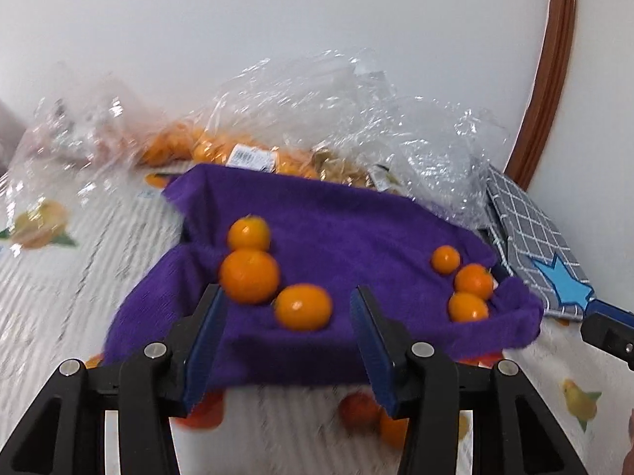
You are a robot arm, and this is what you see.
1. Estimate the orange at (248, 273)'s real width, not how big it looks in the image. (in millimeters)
I'd estimate 41 mm.
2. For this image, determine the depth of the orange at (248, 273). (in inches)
About 7.6 in.
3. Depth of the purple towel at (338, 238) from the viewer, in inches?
It's 12.1 in away.
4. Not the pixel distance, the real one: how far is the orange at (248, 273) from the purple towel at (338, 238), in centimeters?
roughly 13.7 cm
